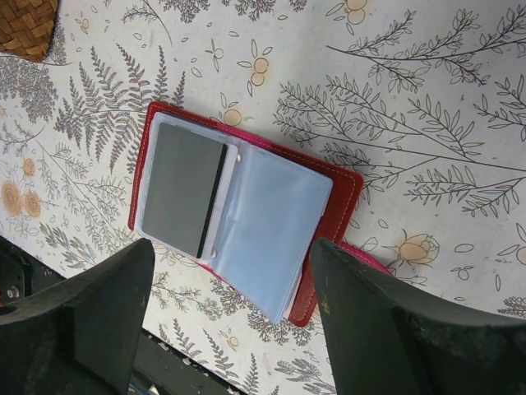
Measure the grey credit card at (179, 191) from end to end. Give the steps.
Physical span ≈ 8.4 cm
Endpoints: (167, 244), (194, 133)
Span in pixels = sqrt((194 - 167)^2 + (244 - 133)^2) = 114 px
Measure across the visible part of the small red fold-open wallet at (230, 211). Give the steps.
Physical span ≈ 10.0 cm
Endpoints: (209, 270), (259, 137)
Span in pixels = sqrt((259 - 209)^2 + (270 - 137)^2) = 142 px
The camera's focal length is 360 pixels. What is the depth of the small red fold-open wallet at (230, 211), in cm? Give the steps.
Depth = focal length * physical span / span in pixels = 360 * 10.0 / 142 = 25.4 cm
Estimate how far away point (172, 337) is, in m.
0.299
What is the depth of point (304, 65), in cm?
20.1
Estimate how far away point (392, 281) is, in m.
0.095
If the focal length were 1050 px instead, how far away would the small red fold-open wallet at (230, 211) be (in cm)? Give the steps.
Depth = focal length * physical span / span in pixels = 1050 * 10.0 / 142 = 73.9 cm
